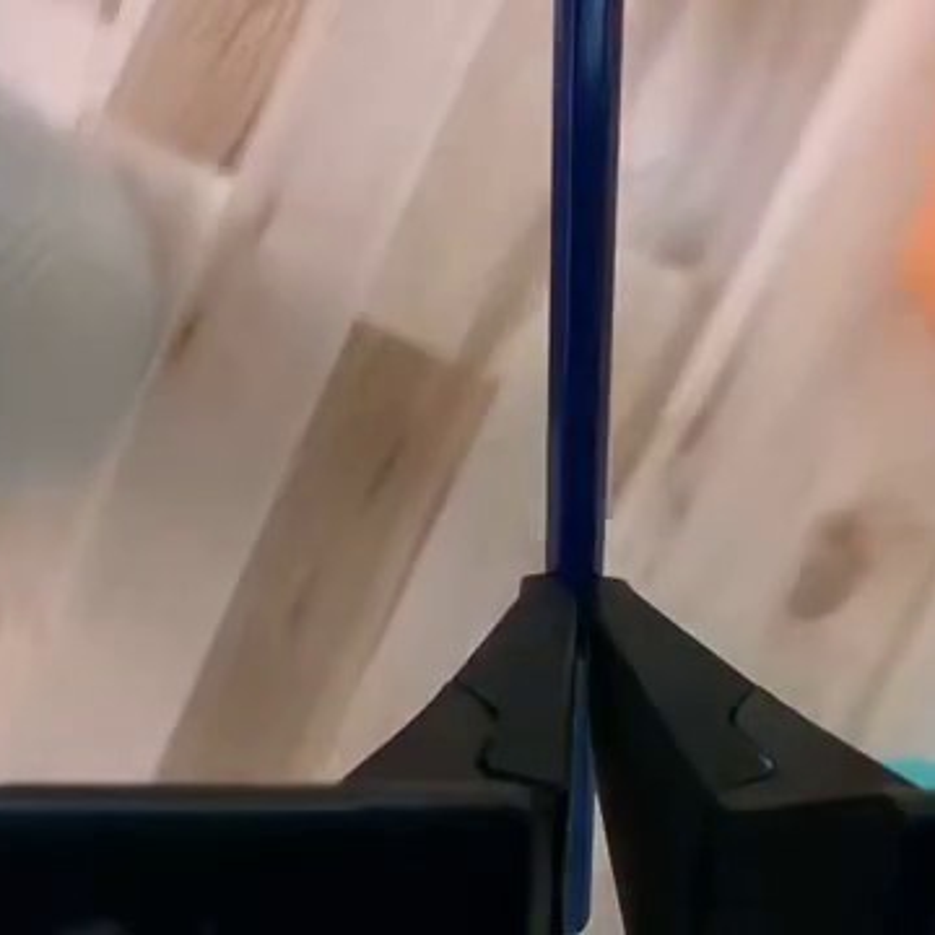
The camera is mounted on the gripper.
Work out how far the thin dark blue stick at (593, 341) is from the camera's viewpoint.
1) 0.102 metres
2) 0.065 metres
1

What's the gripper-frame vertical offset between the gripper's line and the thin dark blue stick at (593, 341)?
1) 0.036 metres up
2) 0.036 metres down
1

